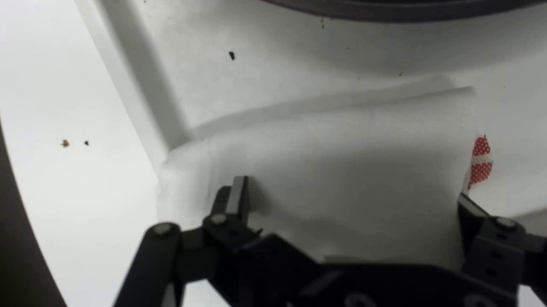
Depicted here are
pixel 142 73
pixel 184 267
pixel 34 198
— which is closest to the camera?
pixel 184 267

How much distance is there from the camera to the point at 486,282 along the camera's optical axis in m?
0.08

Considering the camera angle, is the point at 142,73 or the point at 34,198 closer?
the point at 142,73

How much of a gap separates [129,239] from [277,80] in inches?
5.68

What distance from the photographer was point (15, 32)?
0.19 meters

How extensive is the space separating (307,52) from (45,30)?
6.06 inches

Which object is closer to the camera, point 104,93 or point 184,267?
point 184,267

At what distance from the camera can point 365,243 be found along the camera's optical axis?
0.515ft

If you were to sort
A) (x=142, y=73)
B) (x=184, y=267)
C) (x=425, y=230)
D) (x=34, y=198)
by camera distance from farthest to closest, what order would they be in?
(x=34, y=198) > (x=142, y=73) > (x=425, y=230) > (x=184, y=267)

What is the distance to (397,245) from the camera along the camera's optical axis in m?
0.15

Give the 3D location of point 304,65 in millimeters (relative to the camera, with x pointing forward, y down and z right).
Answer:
(172, -49, 17)

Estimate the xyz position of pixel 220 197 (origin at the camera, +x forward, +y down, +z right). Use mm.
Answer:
(139, 19, -24)

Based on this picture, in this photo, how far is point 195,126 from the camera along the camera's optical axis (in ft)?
0.61

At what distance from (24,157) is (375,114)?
8.68 inches

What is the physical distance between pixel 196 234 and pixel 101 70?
5.13 inches

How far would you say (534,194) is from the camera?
0.17 m

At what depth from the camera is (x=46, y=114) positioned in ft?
0.65

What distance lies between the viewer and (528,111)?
0.538 ft

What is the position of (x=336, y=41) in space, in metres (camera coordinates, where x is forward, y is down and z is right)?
(0.168, -0.060, 0.033)

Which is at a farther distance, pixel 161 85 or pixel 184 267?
pixel 161 85

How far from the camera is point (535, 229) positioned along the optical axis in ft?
0.56

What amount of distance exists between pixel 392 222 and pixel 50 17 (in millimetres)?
221
